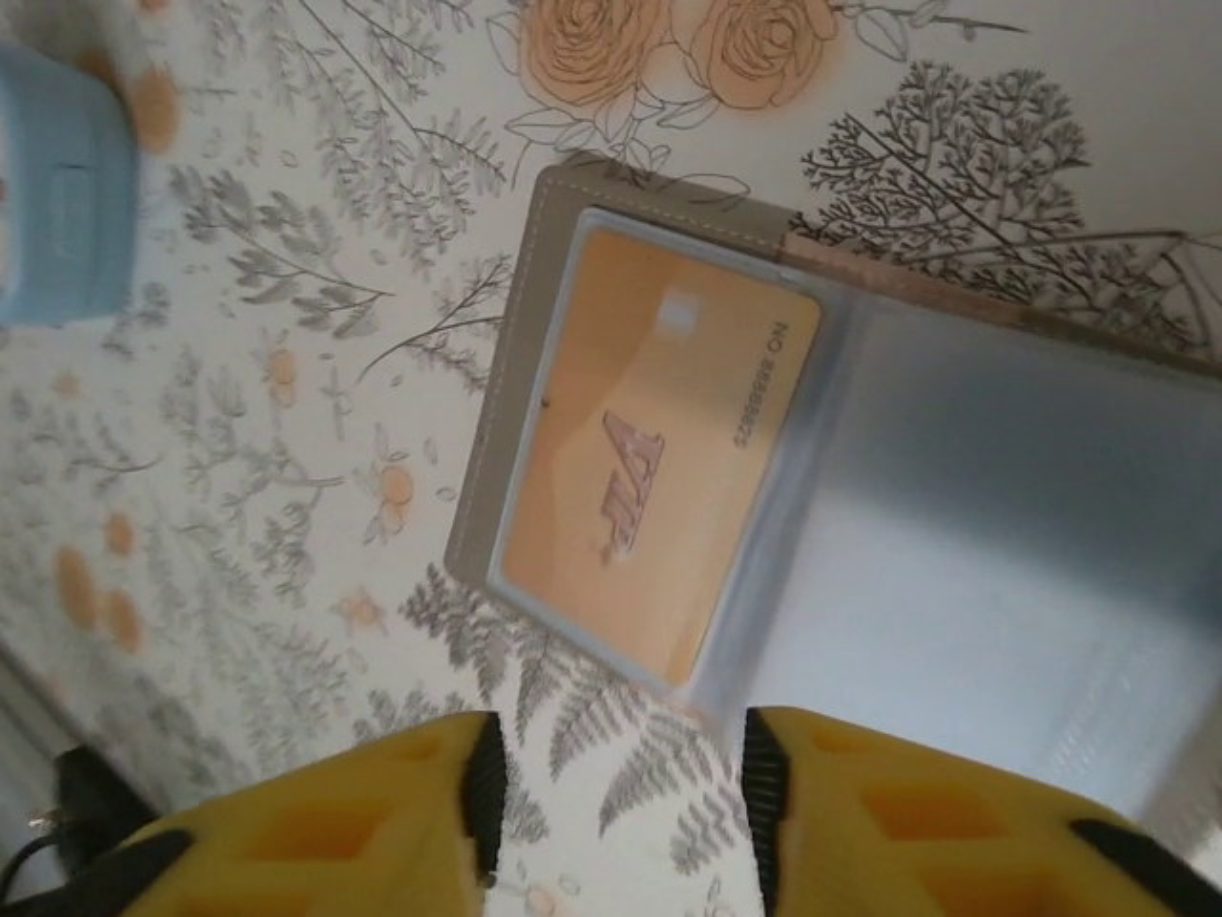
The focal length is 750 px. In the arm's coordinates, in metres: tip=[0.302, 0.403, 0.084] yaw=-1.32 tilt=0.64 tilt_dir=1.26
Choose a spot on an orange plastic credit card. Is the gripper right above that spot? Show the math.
Orange plastic credit card: at (659, 518)
Going straight down, the gripper lands at: (789, 609)
Gap right in the image ≈ -0.028 m
Gap up in the image ≈ 0.015 m
Image right, in the arm's axes = (cos(yaw), sin(yaw)) = (cos(-1.32), sin(-1.32)) = (0.248, -0.969)
Image up, in the arm's axes = (-sin(yaw), cos(yaw)) = (0.969, 0.248)
Move = gap right × image right + gap up × image up = -0.028 × (0.248, -0.969) + 0.015 × (0.969, 0.248) = (0.008, 0.031) m
Target = tip + move = (0.302, 0.403) + (0.008, 0.031) = (0.310, 0.434) m
Length of the move = √(0.008² + 0.031²) = 0.032 m
Lined up (within 0.02 m)? 0.032 ≥ 0.02, so no
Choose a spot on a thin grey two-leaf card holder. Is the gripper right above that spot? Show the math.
Thin grey two-leaf card holder: at (1032, 575)
Going straight down, the gripper lands at: (789, 609)
Gap right in the image ≈ 0.042 m
Gap up in the image ≈ 0.013 m
Image right, in the arm's axes = (cos(yaw), sin(yaw)) = (cos(-1.32), sin(-1.32)) = (0.248, -0.969)
Image up, in the arm's axes = (-sin(yaw), cos(yaw)) = (0.969, 0.248)
Move = gap right × image right + gap up × image up = 0.042 × (0.248, -0.969) + 0.013 × (0.969, 0.248) = (0.023, -0.037) m
Target = tip + move = (0.302, 0.403) + (0.023, -0.037) = (0.325, 0.366) m
Length of the move = √(0.023² + (-0.037)²) = 0.044 m
Lined up (within 0.02 m)? 0.044 ≥ 0.02, so no
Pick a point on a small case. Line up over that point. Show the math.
Small case: at (58, 182)
Going straight down, the gripper lands at: (789, 609)
Gap right in the image ≈ -0.234 m
Gap up in the image ≈ 0.111 m
Image right, in the arm's axes = (cos(yaw), sin(yaw)) = (cos(-1.32), sin(-1.32)) = (0.248, -0.969)
Image up, in the arm's axes = (-sin(yaw), cos(yaw)) = (0.969, 0.248)
Move = gap right × image right + gap up × image up = -0.234 × (0.248, -0.969) + 0.111 × (0.969, 0.248) = (0.050, 0.254) m
Target = tip + move = (0.302, 0.403) + (0.050, 0.254) = (0.352, 0.657) m
Length of the move = √(0.050² + 0.254²) = 0.259 m
Lined up before moving (within 0.02 m)? 0.259 ≥ 0.02, so no
